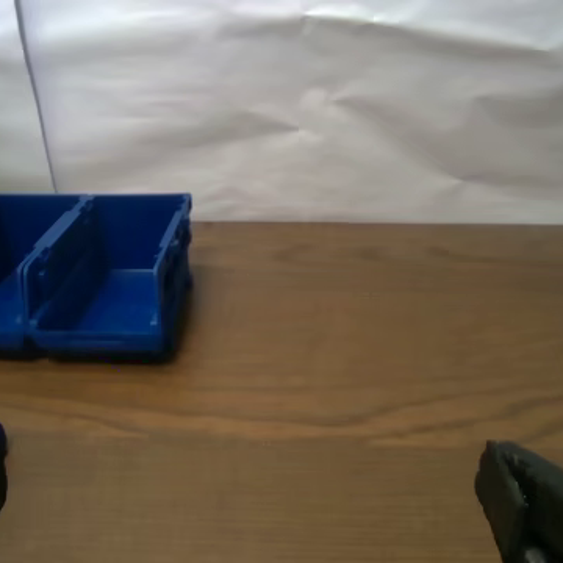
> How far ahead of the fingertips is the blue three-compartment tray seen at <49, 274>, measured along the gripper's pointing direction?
10.4 in or so.
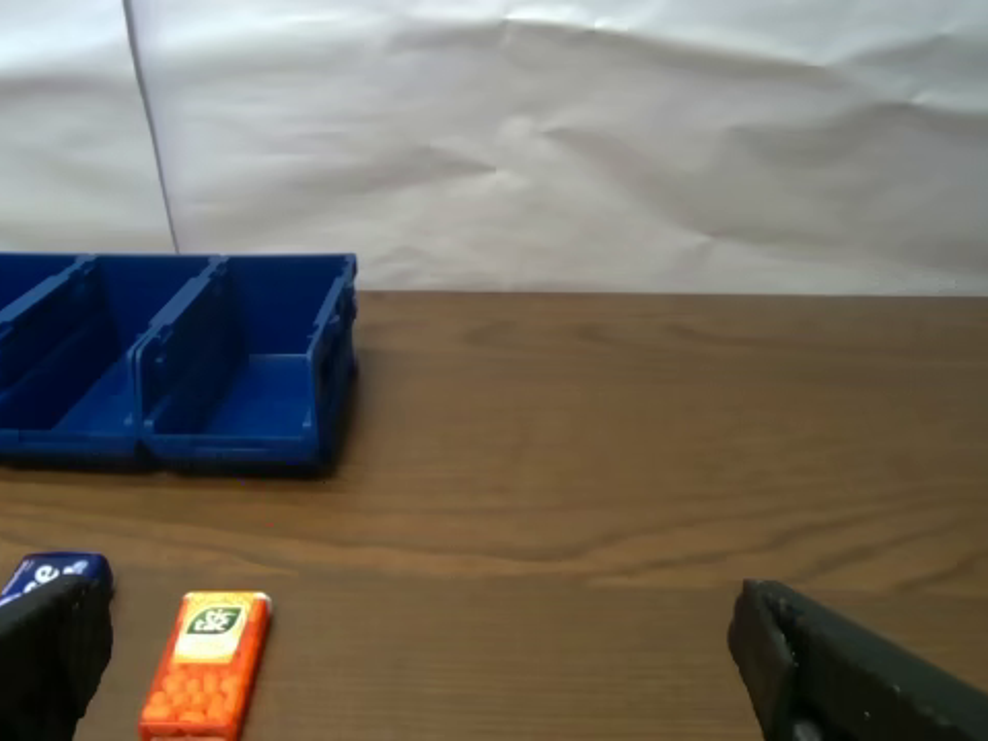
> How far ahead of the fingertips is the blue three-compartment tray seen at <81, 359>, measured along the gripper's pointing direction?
13.1 in or so.
